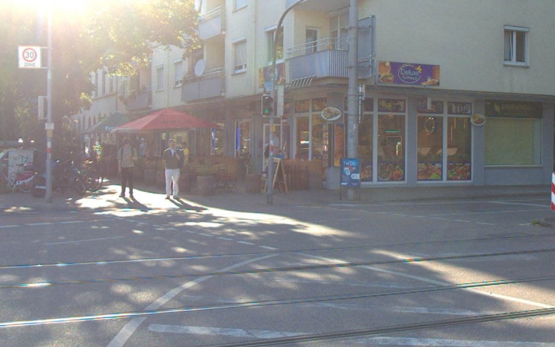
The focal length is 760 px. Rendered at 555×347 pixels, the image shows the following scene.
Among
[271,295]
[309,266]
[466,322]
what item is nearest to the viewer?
[466,322]

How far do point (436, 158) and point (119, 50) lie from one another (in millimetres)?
11871

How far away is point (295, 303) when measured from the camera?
787cm

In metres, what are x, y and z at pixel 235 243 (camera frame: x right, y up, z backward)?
(-0.70, -1.10, -12.89)

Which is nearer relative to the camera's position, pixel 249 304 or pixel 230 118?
pixel 249 304

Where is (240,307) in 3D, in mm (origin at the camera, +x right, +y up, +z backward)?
(-362, -1275, -7725)

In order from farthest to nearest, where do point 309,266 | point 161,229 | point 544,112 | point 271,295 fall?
1. point 544,112
2. point 161,229
3. point 309,266
4. point 271,295

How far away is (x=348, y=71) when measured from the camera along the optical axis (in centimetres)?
2582

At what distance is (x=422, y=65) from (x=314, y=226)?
463 inches

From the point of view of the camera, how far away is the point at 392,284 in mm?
8843

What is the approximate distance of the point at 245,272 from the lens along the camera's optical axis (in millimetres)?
9809

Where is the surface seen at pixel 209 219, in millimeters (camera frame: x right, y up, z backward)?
(-1514, -980, -17325)

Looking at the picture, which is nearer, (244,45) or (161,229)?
(161,229)

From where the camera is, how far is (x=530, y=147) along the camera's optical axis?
30415mm

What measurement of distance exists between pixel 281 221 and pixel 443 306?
937cm

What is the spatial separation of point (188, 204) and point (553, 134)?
1825 cm

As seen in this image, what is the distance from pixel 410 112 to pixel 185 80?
55.2 ft

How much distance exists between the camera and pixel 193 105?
118 ft

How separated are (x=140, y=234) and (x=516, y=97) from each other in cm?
1761

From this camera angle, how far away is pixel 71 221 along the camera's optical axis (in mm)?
17369

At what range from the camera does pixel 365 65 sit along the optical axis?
77.4 ft

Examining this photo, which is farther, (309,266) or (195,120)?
(195,120)

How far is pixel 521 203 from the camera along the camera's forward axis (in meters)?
22.5
